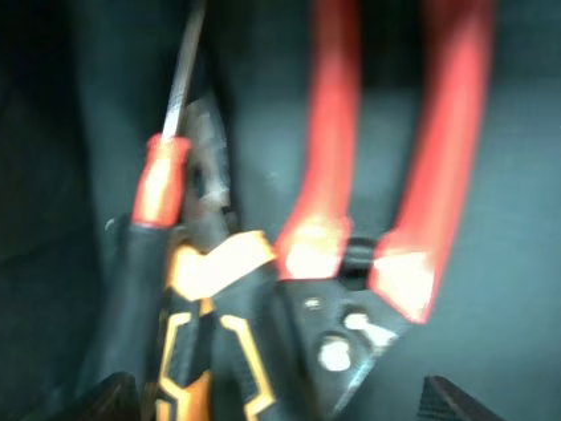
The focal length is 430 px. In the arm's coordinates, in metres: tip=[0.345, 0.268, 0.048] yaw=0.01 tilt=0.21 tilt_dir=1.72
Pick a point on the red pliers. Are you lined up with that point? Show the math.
Red pliers: pixel (350, 320)
Where the gripper would land: (283, 330)
Offset right in the picture ≈ 0.021 m
Offset up in the picture ≈ 0.000 m
Picture right, in the arm's axes = (cos(yaw), sin(yaw)) = (cos(0.01), sin(0.01)) = (1.000, 0.010)
Picture up, in the arm's axes = (-sin(yaw), cos(yaw)) = (-0.010, 1.000)
Move = offset right × picture right + offset up × picture up = 0.021 × (1.000, 0.010) + 0.000 × (-0.010, 1.000) = (0.021, 0.000) m
Goal = tip + move = (0.345, 0.268) + (0.021, 0.000) = (0.366, 0.268) m
Length of the move = √(0.021² + 0.000²) = 0.021 m
Lined up (within 0.02 m)? 0.021 ≥ 0.02, so no
